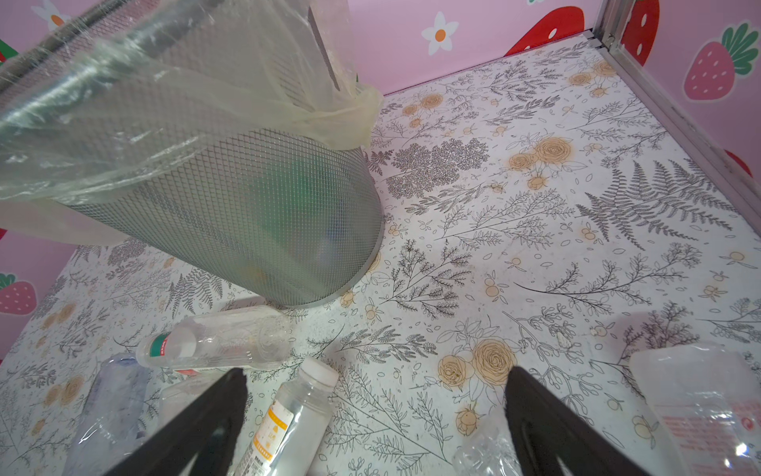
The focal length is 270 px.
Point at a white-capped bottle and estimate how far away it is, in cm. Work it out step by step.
Location: (297, 406)
Endpoints: (266, 412), (320, 441)
Apparent size = √((320 − 266)² + (441 − 412)²) = 61 px
Physical size ≈ 5.6 cm
Distance = focal length × physical size ÷ apparent size = 270 × 5.6 ÷ 61 = 24.8 cm
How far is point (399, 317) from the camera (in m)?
0.311
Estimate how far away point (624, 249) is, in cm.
27.2
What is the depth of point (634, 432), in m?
0.209
